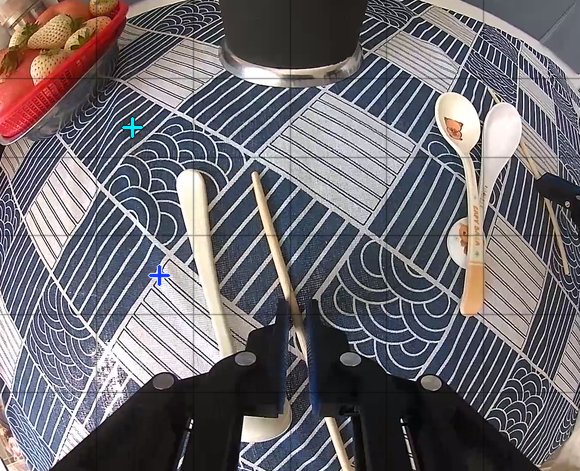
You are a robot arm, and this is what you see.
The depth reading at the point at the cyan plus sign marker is 0.154 meters.
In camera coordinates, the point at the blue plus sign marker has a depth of 0.130 meters.
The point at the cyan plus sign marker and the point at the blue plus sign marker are 0.111 meters apart.
